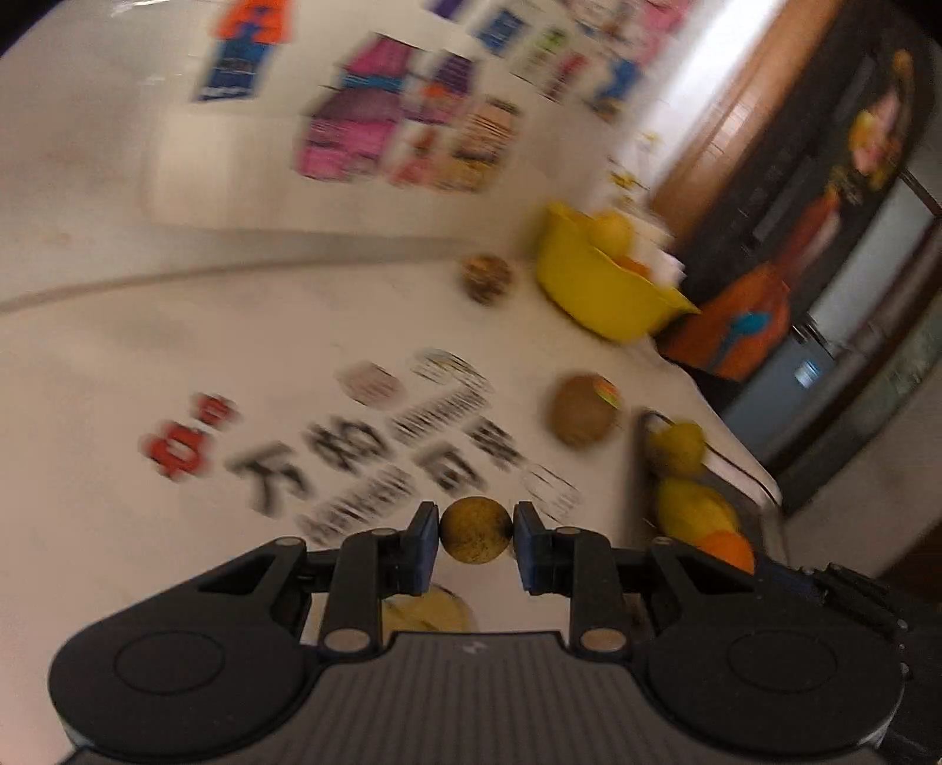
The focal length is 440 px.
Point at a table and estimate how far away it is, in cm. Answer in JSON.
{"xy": [147, 365], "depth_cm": 17.2}
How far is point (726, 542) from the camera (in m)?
0.237
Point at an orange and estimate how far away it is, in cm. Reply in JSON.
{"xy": [727, 546], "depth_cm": 23.5}
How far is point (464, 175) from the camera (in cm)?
35.1
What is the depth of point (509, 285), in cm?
40.0
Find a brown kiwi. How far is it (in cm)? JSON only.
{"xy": [581, 412], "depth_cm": 29.2}
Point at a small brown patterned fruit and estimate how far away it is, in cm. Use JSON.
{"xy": [486, 278], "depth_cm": 39.2}
